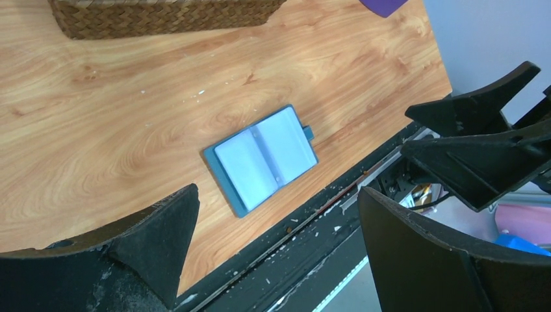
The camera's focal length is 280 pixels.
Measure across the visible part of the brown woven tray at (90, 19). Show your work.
Real size ≈ 24.8 cm
Edges: (56, 19), (266, 19)
Apparent size = 266 - 56 = 210 px
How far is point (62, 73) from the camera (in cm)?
29.3
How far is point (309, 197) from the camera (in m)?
0.45
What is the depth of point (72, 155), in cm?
29.3
